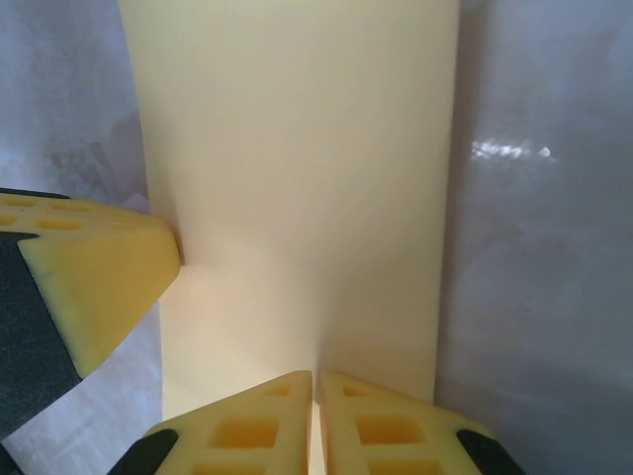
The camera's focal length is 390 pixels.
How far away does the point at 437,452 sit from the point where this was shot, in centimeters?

Estimated at 5.8 centimeters.

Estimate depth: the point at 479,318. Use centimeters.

About 6.8 centimeters.

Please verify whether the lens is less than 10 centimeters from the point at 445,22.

yes

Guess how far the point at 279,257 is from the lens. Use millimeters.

Approximately 91 millimeters.

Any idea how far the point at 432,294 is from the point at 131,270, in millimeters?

They're about 69 millimeters apart.

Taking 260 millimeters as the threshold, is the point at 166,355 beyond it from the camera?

no

